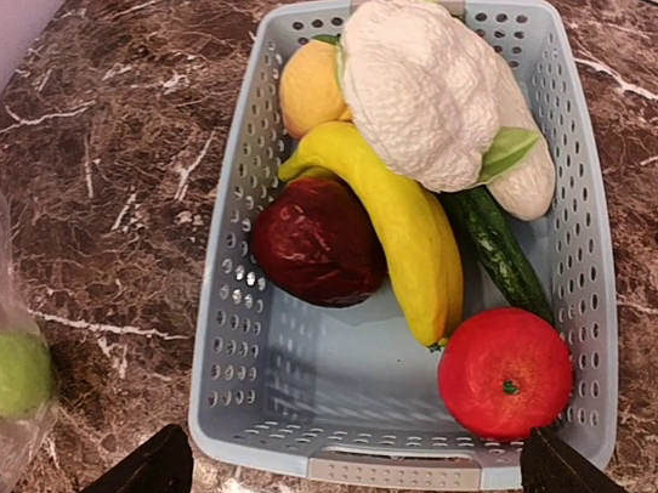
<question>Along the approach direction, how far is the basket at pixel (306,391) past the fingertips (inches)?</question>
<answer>about 5.2 in</answer>
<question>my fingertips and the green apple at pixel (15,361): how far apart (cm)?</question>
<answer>about 30.3 cm</answer>
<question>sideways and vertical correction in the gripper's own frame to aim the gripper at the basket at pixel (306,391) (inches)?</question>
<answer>1.3 in left, 4.5 in down</answer>
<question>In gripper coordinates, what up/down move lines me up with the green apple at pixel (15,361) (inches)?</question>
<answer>3.8 in down</answer>
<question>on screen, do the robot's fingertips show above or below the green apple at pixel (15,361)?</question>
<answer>below</answer>
